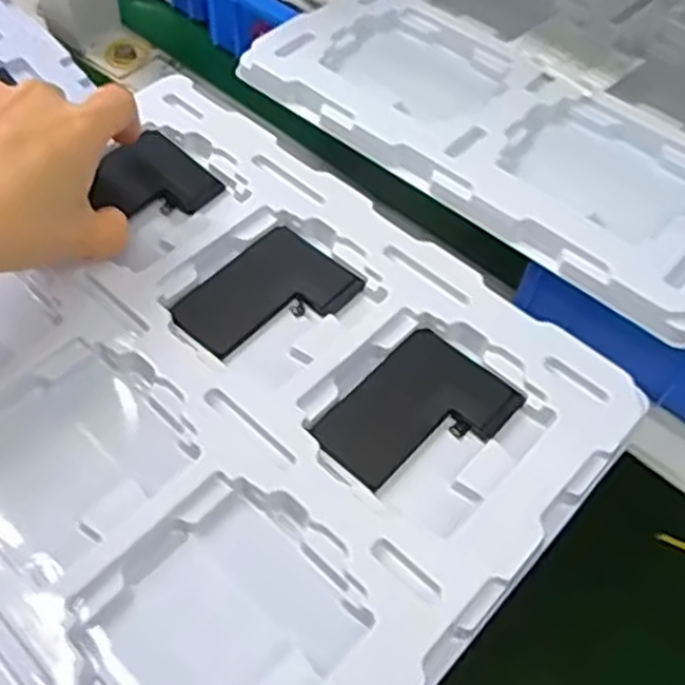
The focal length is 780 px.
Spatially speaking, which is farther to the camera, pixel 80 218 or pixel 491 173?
pixel 491 173

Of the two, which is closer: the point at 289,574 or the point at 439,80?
the point at 289,574

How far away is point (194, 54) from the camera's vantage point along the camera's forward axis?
0.592 m

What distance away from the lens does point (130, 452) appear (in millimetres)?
315

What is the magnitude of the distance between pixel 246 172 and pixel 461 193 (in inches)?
4.54

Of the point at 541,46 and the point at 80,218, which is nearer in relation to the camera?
the point at 80,218

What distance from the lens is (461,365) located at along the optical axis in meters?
0.363

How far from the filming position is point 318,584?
0.978ft

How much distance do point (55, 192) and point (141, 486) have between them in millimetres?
125

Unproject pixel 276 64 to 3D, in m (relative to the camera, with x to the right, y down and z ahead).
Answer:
(-0.038, -0.157, 0.432)

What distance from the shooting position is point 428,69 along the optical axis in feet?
1.498

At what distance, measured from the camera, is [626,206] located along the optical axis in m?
0.399

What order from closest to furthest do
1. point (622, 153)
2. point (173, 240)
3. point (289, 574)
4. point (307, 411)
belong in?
point (289, 574), point (307, 411), point (173, 240), point (622, 153)

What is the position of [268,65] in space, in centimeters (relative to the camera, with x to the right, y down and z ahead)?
(-4.3, -15.7, 43.2)

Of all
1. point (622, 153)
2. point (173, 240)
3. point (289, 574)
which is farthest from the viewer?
point (622, 153)

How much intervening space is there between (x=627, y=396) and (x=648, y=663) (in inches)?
4.33

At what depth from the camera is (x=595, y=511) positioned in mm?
374

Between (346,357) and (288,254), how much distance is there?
7.1 centimetres

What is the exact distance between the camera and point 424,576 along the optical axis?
296 millimetres

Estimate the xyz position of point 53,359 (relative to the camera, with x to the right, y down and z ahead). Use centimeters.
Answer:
(-12.9, 0.8, 33.5)

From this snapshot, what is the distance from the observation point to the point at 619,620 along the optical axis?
35.0 centimetres

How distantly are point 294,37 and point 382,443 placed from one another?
0.817ft

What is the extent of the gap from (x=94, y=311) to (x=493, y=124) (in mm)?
227
